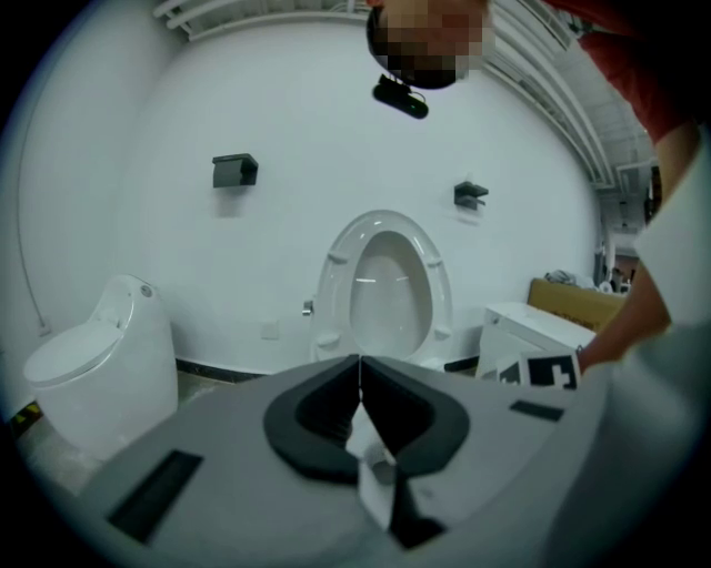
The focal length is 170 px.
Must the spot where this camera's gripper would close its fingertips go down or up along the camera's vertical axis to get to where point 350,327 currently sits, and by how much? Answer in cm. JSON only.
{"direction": "down", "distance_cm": 4.4}

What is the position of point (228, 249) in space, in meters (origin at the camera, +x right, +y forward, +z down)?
(-0.550, 0.604, -0.144)

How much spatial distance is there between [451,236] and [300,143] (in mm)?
824

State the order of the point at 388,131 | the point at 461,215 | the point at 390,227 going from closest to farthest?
the point at 390,227, the point at 388,131, the point at 461,215

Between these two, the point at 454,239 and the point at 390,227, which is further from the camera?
the point at 454,239

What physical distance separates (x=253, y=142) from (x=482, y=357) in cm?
152.4

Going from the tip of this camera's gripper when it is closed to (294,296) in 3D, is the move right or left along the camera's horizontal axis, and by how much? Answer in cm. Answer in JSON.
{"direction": "left", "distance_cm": 27.3}

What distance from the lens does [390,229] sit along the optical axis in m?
0.398

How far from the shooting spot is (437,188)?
702 mm

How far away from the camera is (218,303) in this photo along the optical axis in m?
0.632

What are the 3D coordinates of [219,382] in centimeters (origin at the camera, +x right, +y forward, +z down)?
(-73.1, 66.0, 53.0)

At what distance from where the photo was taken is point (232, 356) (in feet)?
2.230

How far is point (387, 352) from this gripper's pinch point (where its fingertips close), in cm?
33.8

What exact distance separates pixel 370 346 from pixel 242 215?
27.57 inches

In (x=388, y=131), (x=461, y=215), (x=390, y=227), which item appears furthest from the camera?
(x=461, y=215)

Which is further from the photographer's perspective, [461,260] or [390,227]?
[461,260]

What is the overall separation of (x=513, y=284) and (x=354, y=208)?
3.790ft

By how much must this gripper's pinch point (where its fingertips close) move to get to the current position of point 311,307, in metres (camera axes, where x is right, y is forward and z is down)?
(-0.125, 0.309, 0.012)

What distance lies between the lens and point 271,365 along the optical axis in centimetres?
72.0

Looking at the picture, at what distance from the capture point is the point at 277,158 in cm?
56.8

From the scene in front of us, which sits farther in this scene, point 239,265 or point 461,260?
point 461,260

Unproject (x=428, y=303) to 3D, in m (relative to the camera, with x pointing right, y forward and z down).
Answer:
(0.180, 0.404, 0.053)

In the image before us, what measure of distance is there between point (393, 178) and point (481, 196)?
21.30 inches

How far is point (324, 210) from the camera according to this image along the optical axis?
643 mm

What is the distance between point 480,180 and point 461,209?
253mm

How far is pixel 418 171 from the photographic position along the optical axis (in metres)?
0.672

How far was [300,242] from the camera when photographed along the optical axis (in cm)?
65.1
